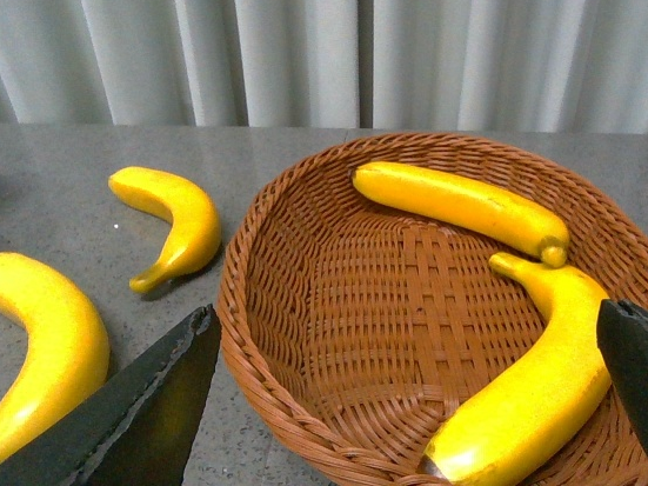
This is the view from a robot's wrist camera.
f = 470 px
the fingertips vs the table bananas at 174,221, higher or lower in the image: Lower.
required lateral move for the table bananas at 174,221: Left.
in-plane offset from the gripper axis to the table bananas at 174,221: 155 millimetres left and 127 millimetres down.
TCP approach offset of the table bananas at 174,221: 243 millimetres.
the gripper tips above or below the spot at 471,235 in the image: Below.
